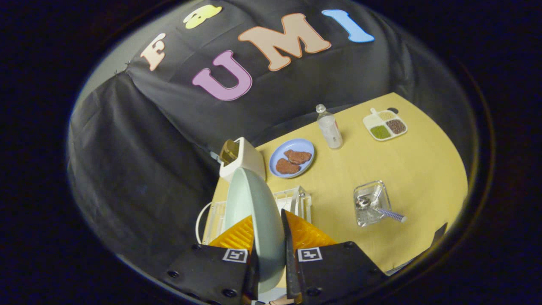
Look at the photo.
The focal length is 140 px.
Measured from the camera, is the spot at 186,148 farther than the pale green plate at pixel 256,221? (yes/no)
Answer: yes
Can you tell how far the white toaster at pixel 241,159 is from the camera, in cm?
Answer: 51.8 centimeters
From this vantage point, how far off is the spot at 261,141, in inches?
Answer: 40.1 inches
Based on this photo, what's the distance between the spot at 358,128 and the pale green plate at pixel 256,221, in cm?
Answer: 58.1 centimeters
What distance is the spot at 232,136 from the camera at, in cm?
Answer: 101.1 centimeters
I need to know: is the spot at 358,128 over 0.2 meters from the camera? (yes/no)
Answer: yes
